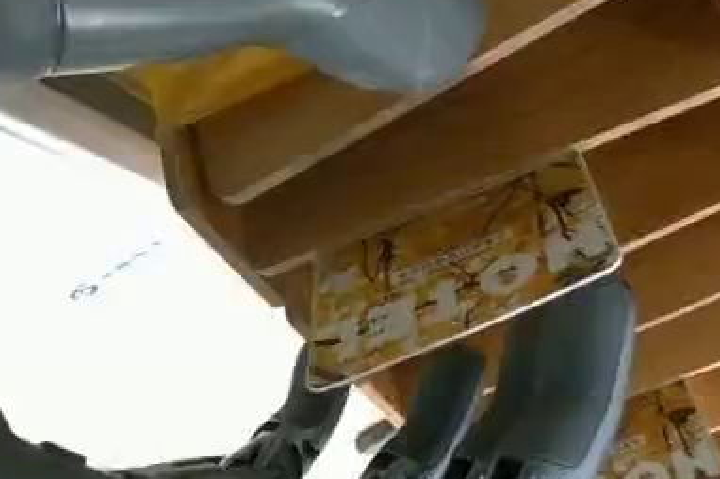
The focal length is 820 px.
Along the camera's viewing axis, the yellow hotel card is six inches out.
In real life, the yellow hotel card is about two inches long.
